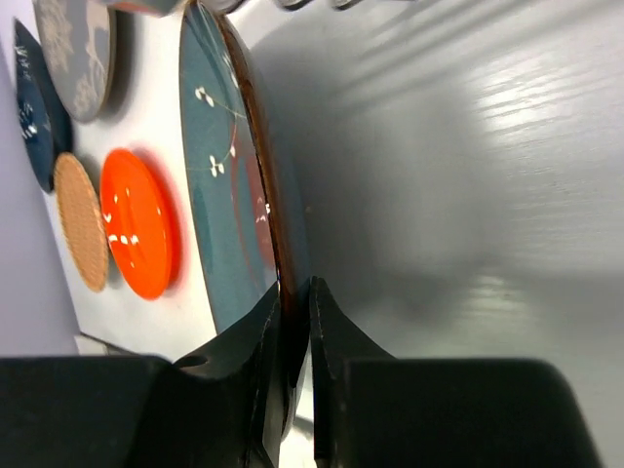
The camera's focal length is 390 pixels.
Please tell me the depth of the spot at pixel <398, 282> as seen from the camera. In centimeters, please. 18.4 centimeters
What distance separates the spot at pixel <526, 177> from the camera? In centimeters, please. 13.5 centimeters
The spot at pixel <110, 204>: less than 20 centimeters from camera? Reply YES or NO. NO
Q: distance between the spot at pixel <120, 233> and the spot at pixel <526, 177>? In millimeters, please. 403 millimeters
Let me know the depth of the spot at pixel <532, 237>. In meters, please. 0.138 meters
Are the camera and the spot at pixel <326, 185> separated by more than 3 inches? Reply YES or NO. YES
